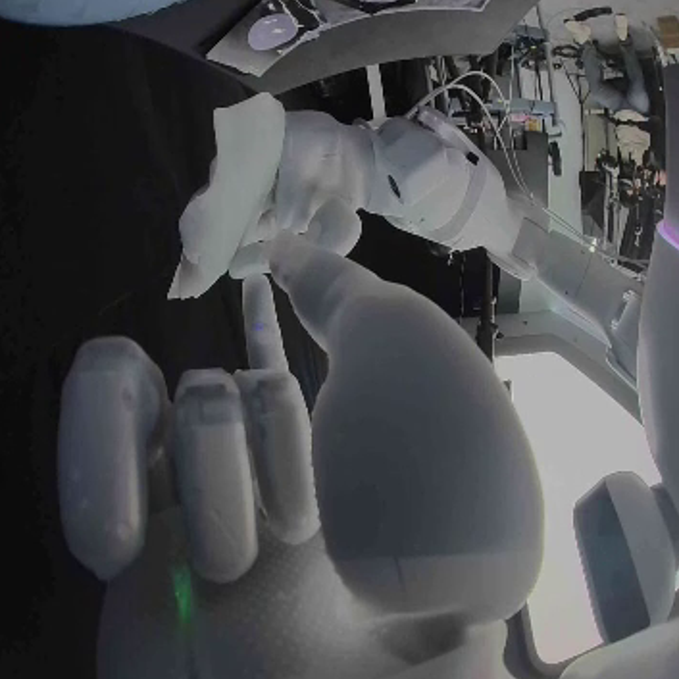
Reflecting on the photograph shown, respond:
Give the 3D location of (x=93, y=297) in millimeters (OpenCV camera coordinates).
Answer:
(-511, -75, 383)

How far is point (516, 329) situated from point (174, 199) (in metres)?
3.221

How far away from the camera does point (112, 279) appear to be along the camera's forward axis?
16.98 inches

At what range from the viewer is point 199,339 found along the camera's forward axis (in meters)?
0.741

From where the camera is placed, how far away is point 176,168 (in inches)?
24.23

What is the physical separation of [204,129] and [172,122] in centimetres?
17.9

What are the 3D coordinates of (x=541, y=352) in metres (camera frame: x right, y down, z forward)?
(2.095, 0.101, 2.218)

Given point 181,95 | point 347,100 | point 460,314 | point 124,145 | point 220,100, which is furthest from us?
point 460,314

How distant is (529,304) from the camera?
105.76 inches

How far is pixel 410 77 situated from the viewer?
146.9cm

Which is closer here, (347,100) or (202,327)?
(202,327)

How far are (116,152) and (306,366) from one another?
1.486 m

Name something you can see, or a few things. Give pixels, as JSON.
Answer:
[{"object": "mask", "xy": [227, 187]}]

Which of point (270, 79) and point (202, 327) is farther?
point (202, 327)

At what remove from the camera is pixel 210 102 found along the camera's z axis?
0.759m

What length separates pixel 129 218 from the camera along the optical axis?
1.544ft

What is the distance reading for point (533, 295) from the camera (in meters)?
2.612

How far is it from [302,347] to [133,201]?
1.306 metres
